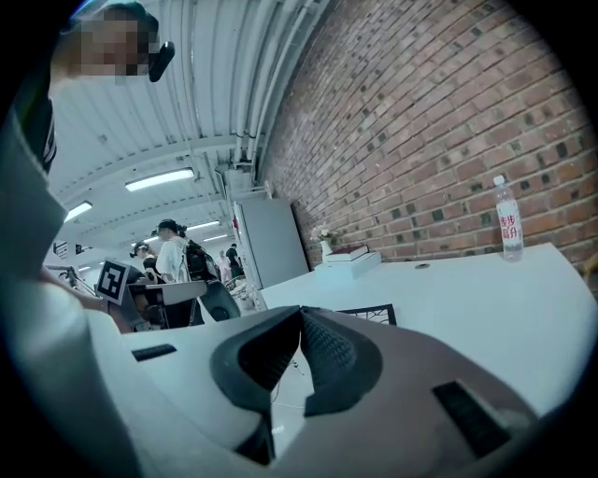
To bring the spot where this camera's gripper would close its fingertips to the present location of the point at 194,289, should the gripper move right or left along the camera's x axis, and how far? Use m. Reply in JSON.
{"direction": "left", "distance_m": 0.161}

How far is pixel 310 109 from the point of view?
883 millimetres

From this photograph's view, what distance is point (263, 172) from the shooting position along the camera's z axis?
2.39 metres

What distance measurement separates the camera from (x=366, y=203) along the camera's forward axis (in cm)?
72.2

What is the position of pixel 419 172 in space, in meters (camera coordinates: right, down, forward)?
(0.483, -0.254, 0.438)

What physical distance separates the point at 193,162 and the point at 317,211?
7.481ft

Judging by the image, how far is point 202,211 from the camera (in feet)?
11.42

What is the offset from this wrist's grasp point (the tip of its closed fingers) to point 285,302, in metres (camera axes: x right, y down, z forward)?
(-0.054, 0.244, 0.477)

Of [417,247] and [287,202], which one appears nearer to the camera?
[417,247]

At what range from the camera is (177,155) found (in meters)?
1.55

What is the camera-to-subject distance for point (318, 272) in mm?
843

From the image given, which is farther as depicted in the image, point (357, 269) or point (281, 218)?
point (281, 218)

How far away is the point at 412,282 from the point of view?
37.0 centimetres

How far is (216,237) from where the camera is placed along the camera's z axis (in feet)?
12.13

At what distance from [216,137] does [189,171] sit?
2.210ft

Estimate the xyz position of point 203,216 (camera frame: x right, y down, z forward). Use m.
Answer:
(-2.734, -0.537, 3.531)

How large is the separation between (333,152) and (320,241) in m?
0.62

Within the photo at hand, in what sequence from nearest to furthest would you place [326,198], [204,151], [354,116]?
[354,116], [326,198], [204,151]

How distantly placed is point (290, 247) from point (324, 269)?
66.1cm

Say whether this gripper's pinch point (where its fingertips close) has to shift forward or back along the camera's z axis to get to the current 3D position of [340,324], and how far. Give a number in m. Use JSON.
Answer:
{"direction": "back", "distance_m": 0.029}

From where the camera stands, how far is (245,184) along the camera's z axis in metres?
2.89

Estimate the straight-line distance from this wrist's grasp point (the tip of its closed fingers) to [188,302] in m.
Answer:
0.21

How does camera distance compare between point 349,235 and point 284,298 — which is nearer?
point 284,298

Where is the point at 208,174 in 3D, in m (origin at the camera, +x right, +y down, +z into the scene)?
(-1.927, -1.298, 2.557)

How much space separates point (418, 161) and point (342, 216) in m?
0.55

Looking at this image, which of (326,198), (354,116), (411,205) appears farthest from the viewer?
(326,198)

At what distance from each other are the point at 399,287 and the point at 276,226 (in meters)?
1.17
